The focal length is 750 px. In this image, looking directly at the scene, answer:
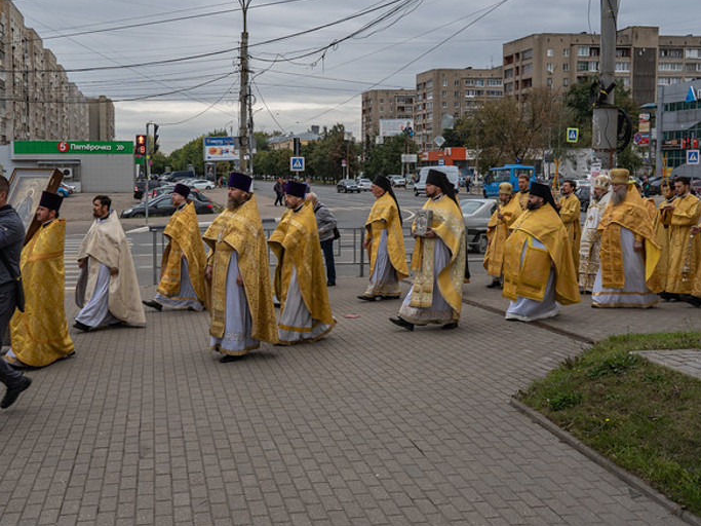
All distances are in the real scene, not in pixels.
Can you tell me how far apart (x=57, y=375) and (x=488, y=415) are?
4.05 m

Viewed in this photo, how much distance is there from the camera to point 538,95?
55.4 meters

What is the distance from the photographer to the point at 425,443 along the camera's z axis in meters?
5.37

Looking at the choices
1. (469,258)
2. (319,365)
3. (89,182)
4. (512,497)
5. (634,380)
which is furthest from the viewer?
(89,182)

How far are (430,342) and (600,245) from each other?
12.8 feet

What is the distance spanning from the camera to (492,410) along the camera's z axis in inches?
243

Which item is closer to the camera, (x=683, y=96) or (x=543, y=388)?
(x=543, y=388)

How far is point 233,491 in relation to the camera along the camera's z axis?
4.43 metres

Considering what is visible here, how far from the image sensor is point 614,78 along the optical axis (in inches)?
461

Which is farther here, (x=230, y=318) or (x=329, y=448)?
(x=230, y=318)

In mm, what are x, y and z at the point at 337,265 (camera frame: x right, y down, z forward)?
(-336, 52, 17507)

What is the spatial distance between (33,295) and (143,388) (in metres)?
1.73

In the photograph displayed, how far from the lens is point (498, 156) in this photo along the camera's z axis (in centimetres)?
5593

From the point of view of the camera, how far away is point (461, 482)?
4.70 m

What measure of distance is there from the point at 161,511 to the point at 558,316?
742cm

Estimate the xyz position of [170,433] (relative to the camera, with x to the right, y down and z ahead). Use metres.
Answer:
(-1.32, 1.24, 5.44)

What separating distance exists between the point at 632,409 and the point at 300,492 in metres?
2.60

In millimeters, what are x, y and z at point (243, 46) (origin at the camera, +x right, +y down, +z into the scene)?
(-3715, -7509, 25304)

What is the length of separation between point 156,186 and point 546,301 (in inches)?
2124

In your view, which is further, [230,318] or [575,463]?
[230,318]

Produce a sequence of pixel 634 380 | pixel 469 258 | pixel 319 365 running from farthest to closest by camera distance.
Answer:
pixel 469 258 > pixel 319 365 > pixel 634 380

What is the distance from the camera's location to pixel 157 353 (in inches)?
317

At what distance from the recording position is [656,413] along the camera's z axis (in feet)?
17.8
